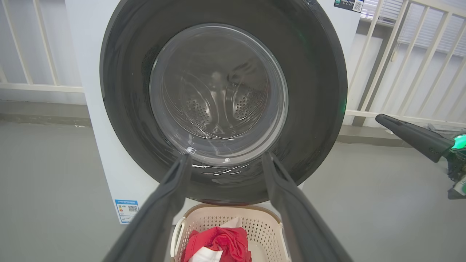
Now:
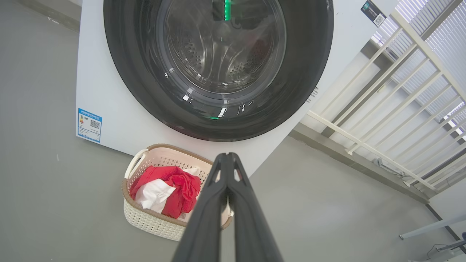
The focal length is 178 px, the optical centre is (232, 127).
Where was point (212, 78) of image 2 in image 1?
[222, 121]
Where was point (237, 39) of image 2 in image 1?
[230, 80]
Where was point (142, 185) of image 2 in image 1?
[189, 259]
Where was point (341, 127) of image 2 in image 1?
[370, 110]
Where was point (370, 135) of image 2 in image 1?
[406, 105]
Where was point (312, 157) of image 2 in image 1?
[355, 153]
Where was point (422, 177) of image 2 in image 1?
out of view
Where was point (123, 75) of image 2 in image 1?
[140, 154]
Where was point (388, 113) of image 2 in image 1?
[414, 76]
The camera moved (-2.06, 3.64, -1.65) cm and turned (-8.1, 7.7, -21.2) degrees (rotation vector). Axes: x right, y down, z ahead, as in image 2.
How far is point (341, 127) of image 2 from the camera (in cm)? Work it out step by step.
In image 1: (370, 110)
Lens distortion: small
Corrected for the turn = (370, 110) rotated by (8.1, -7.7, 21.2) degrees = (337, 130)
Disparity in x = 337 - 341 = -4 px, too small to triangulate
Estimated depth: about 170.2 cm
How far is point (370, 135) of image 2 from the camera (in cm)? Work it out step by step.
In image 1: (406, 105)
Lens distortion: too large to triangulate
Estimated depth: about 167.9 cm
